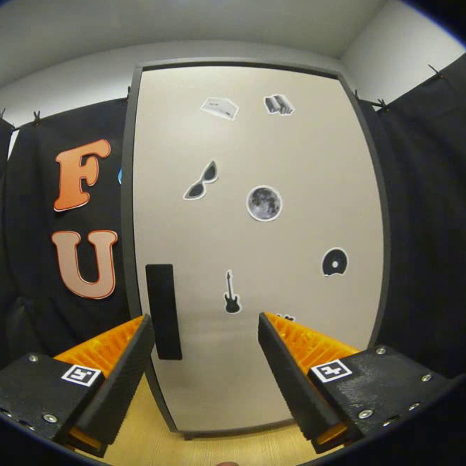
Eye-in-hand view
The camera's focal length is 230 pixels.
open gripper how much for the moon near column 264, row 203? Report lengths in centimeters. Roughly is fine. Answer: 5 cm
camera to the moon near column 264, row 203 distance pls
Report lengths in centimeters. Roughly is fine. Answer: 28 cm
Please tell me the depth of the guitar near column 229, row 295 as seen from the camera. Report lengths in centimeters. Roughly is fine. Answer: 27 cm
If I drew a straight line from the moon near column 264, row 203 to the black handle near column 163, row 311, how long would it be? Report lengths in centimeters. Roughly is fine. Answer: 20 cm
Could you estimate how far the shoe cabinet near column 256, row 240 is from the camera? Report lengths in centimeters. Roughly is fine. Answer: 27 cm
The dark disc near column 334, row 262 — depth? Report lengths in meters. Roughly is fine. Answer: 0.26 m
